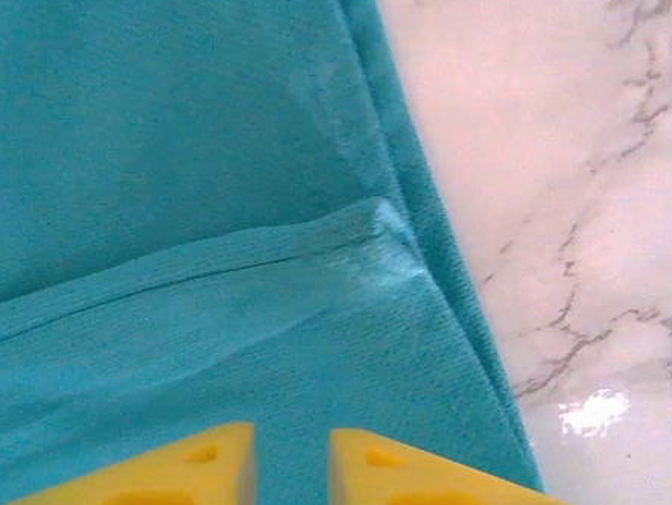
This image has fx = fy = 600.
> Judge whether the point at (x=186, y=306) lies more than 6.1 centimetres away from the camera.
Yes.
> Can you measure the point at (x=417, y=40) to the point at (x=630, y=280), in cm?
6.6 centimetres.
> Is the point at (x=441, y=113) more distant from the camera than 6.2 centimetres?
Yes.
